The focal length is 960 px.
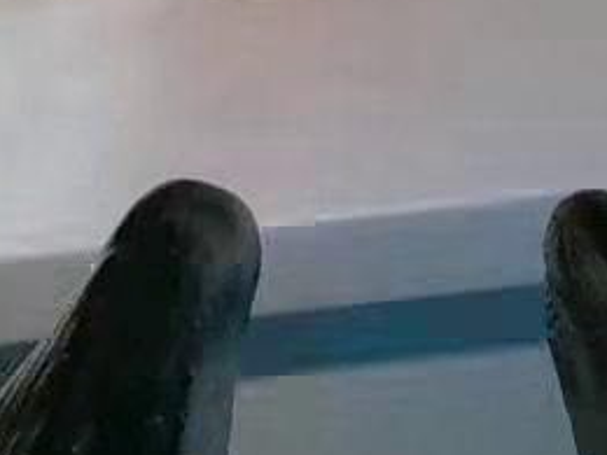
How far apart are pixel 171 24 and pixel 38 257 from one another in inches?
9.21

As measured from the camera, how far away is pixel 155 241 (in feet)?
0.282

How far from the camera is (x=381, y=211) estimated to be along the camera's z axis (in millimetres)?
307

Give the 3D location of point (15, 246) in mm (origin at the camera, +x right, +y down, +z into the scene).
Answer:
(-95, 6, 318)

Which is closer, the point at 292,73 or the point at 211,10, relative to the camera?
the point at 292,73

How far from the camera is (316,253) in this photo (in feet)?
1.026

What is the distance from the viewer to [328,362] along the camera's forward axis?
33.8 centimetres

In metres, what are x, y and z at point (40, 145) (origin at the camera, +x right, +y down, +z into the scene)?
(-0.107, -0.033, 0.389)

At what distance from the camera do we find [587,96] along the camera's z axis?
358 millimetres

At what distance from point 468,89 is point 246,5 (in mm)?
189

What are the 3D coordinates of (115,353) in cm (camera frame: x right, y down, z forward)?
(-1.4, 0.9, 7.1)

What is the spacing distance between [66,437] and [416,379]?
0.287 m

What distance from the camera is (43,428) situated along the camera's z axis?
0.066m

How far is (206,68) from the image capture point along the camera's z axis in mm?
447

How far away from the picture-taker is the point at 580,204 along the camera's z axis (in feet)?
0.314

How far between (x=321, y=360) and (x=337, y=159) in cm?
7.1

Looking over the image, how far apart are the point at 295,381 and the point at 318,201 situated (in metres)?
0.068

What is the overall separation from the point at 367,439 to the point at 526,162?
0.119 m

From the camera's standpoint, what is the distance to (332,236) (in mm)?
310
